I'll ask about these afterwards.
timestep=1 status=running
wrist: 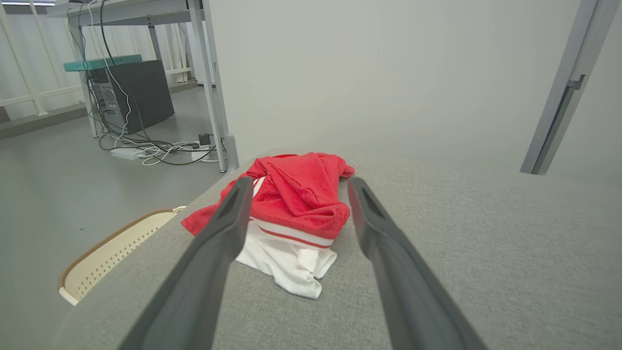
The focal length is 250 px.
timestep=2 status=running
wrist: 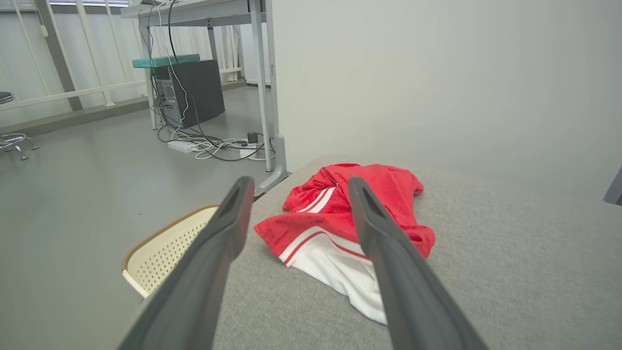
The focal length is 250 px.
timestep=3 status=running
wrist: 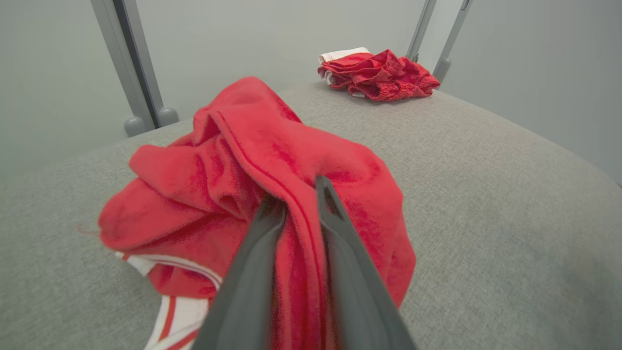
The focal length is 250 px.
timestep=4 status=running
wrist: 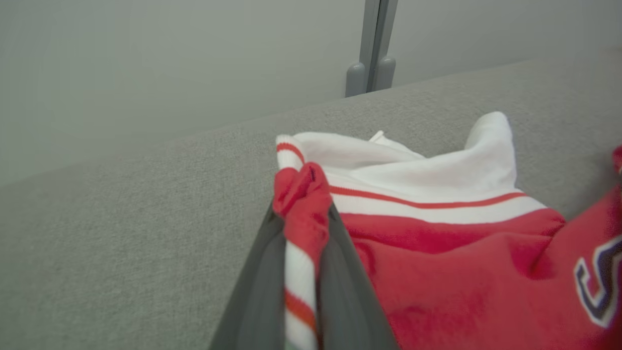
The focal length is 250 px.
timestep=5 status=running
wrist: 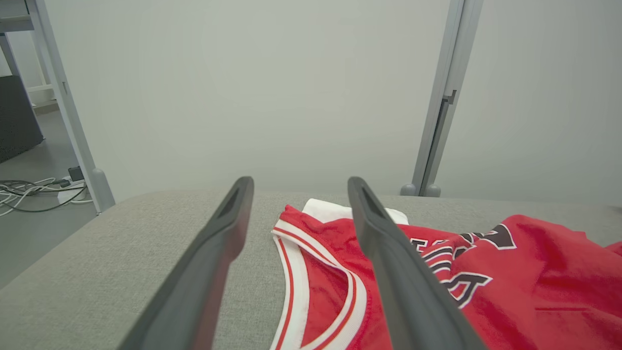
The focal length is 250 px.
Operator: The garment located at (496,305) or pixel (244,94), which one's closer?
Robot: the garment located at (496,305)
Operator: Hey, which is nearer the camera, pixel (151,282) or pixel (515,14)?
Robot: pixel (151,282)
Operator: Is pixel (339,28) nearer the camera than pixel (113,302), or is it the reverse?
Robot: pixel (113,302)
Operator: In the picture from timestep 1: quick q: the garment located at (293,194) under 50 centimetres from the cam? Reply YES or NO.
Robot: YES
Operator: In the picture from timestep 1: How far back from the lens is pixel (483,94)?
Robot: 61.3 centimetres
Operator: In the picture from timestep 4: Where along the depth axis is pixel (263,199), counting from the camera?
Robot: 17.0 centimetres
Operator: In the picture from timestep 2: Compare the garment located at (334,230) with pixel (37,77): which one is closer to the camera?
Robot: the garment located at (334,230)
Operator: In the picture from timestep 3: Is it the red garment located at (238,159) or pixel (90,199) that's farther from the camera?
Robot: pixel (90,199)
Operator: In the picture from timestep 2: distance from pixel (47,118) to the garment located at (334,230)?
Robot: 298.5 centimetres
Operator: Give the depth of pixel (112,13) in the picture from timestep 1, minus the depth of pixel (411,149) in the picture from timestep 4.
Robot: 92.2 centimetres
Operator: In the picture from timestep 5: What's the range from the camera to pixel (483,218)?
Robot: 35.6 centimetres
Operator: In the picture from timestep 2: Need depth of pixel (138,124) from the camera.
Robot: 209.8 centimetres
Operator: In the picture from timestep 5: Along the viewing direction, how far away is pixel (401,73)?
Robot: 57.1 centimetres
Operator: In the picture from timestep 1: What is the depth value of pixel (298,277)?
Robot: 22.7 centimetres
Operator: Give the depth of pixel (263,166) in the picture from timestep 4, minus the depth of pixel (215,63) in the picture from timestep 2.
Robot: -173.4 centimetres
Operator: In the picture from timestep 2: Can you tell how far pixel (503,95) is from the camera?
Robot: 58.4 centimetres
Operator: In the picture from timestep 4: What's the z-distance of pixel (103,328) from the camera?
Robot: 12.6 centimetres
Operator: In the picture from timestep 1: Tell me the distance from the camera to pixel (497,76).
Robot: 58.4 centimetres
